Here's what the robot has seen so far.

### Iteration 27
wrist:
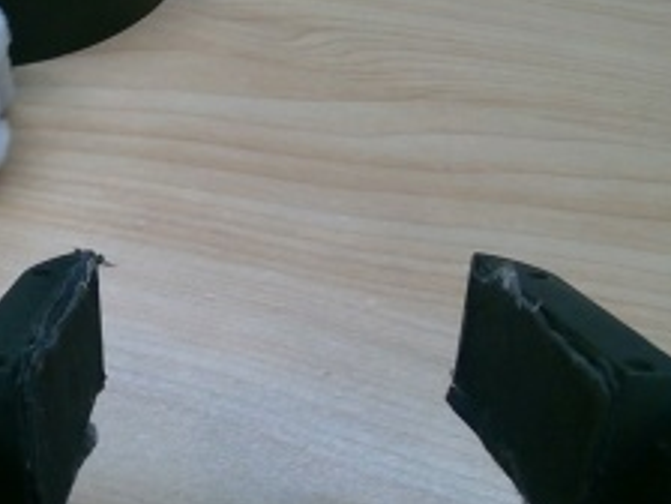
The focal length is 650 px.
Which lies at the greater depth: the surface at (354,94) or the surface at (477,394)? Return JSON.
{"answer": "surface at (354,94)"}
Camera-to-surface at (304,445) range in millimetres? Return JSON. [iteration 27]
{"answer_mm": 132}

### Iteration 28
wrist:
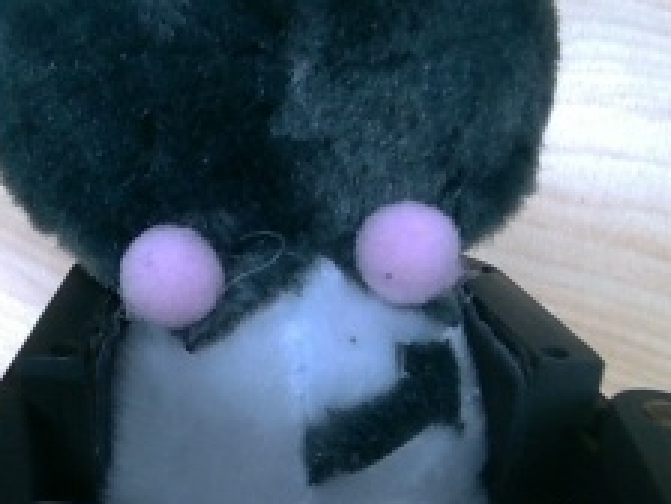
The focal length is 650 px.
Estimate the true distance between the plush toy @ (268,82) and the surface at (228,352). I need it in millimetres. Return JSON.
{"answer_mm": 30}
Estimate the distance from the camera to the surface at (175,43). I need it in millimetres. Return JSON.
{"answer_mm": 64}
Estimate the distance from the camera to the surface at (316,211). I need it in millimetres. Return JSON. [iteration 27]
{"answer_mm": 174}
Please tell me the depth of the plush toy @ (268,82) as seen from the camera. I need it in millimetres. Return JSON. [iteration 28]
{"answer_mm": 67}
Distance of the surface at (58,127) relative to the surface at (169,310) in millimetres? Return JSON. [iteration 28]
{"answer_mm": 23}
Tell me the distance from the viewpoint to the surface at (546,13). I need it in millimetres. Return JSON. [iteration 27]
{"answer_mm": 262}
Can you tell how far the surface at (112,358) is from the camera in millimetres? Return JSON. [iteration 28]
{"answer_mm": 79}
